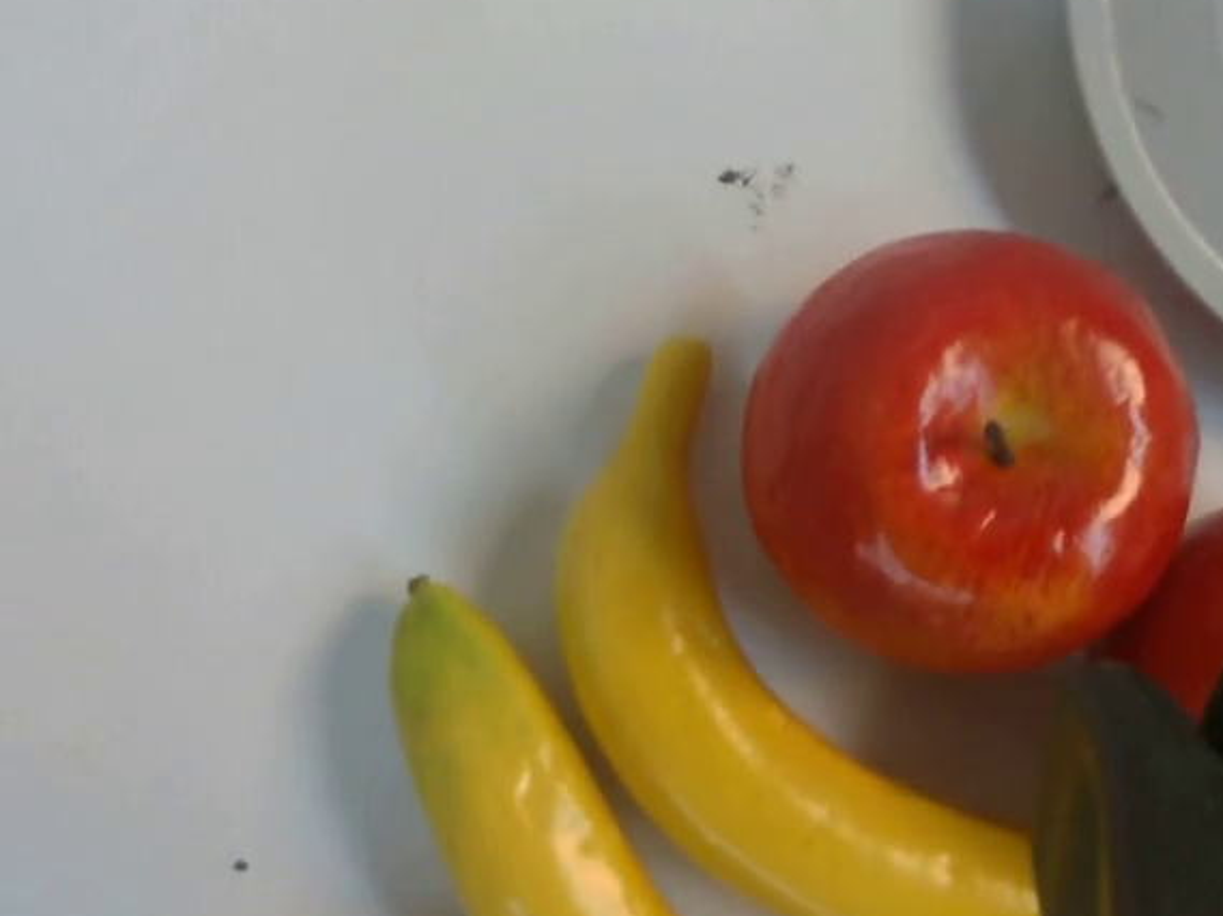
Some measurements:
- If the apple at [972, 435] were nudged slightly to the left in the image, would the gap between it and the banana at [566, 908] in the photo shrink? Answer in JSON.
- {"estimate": "yes"}
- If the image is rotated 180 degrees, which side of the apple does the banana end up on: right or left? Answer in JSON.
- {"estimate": "right"}
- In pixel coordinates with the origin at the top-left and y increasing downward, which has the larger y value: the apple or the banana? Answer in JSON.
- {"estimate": "the banana"}
